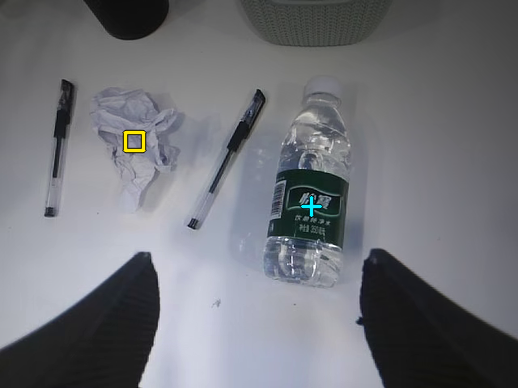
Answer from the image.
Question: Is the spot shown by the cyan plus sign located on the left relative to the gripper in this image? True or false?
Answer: False.

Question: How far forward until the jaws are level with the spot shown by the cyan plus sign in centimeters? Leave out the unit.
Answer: 16.0

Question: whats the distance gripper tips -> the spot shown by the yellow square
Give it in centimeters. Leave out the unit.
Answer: 26.4

